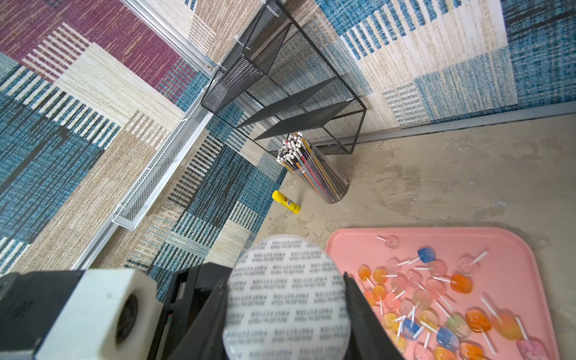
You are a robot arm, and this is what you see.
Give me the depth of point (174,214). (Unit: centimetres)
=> 64.3 centimetres
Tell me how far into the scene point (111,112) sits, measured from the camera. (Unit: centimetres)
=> 55.0 centimetres
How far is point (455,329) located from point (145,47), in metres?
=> 0.887 metres
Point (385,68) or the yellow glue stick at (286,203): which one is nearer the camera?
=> point (385,68)
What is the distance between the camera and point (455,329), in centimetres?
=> 26.1 centimetres
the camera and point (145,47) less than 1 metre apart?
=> yes
